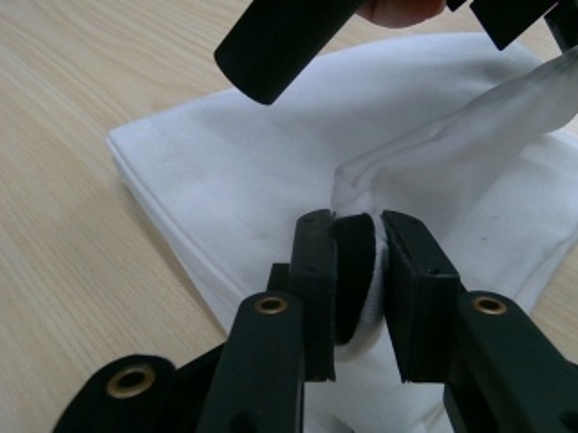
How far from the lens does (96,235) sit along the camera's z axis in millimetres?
181

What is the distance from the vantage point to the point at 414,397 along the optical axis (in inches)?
4.14

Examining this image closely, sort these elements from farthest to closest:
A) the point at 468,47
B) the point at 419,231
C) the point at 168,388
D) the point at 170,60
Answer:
the point at 170,60, the point at 468,47, the point at 419,231, the point at 168,388

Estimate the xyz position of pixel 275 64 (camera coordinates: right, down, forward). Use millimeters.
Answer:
(-4, -45, 117)

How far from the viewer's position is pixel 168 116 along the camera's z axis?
199 millimetres

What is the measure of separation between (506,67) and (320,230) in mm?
211

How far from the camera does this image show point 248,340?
0.062 m

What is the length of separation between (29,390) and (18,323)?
29mm

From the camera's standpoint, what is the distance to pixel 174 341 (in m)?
0.147

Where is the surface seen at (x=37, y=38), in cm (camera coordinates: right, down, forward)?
(-18.1, -12.9, 29.6)

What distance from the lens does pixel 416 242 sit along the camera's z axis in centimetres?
8.5

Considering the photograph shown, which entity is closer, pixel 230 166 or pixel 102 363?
pixel 102 363

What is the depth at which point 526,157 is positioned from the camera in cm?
18.4

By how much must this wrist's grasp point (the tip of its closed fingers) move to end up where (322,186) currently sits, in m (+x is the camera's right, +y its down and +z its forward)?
(-0.002, -0.022, 0.067)

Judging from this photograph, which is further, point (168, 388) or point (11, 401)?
point (11, 401)

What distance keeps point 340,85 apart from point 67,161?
15.2 cm

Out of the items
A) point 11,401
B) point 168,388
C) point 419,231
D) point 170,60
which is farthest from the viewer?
point 170,60

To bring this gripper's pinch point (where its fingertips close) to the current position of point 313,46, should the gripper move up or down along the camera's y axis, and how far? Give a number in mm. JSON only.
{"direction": "up", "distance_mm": 59}

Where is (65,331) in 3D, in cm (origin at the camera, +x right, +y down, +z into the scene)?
(-8.4, 4.4, 15.4)

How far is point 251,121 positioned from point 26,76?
17.0cm

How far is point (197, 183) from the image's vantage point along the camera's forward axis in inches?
7.02

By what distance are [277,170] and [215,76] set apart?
10.4cm

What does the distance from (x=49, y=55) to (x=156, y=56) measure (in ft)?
0.249

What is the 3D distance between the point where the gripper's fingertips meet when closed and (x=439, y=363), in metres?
0.042

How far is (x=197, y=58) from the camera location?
0.266m

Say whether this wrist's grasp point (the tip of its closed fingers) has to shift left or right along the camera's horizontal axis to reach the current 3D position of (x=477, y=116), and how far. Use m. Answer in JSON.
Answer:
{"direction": "right", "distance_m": 0.047}
